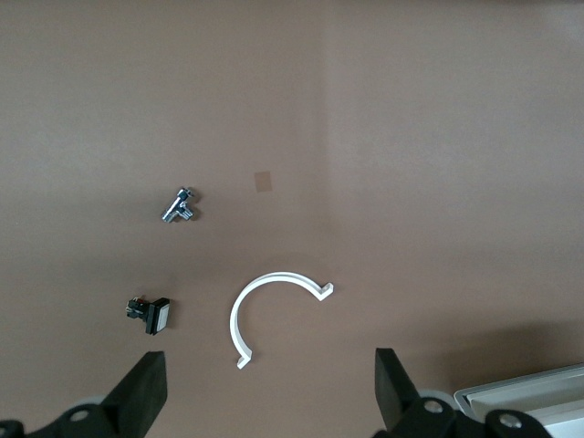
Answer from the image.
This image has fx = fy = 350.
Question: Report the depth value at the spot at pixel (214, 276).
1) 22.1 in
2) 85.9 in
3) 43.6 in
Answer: 1)

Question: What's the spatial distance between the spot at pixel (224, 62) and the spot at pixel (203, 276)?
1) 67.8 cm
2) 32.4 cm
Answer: 2)

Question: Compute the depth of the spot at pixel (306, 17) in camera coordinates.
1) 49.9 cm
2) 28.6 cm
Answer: 1)

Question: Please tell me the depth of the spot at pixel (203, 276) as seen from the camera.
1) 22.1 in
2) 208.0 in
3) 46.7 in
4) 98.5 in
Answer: 1)

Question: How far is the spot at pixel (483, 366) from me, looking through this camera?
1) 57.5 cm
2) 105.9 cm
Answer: 1)

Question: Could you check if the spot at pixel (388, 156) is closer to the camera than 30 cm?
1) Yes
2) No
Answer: 2)

